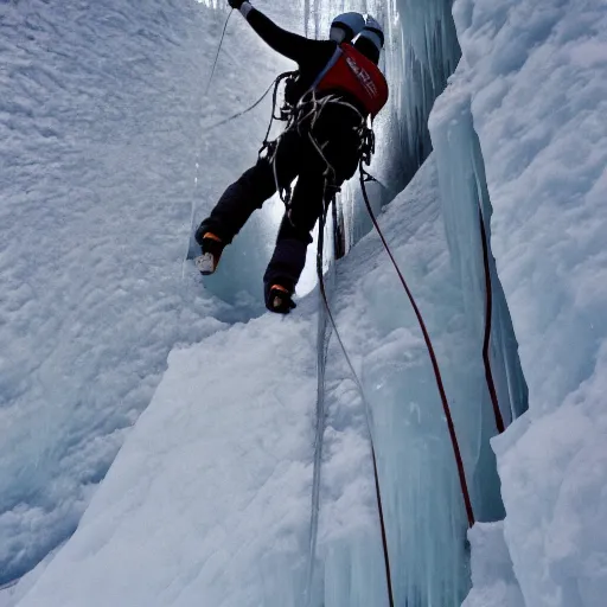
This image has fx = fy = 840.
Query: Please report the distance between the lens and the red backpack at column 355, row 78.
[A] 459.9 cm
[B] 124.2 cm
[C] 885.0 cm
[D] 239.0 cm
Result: [A] 459.9 cm
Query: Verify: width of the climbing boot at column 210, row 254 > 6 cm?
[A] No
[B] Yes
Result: [B] Yes
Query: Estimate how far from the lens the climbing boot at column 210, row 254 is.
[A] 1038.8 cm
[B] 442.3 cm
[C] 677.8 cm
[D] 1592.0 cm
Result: [B] 442.3 cm
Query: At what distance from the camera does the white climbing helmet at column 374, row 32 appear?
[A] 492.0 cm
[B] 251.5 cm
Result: [A] 492.0 cm
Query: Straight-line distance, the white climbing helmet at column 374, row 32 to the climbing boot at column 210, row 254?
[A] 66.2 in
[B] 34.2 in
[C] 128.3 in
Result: [A] 66.2 in
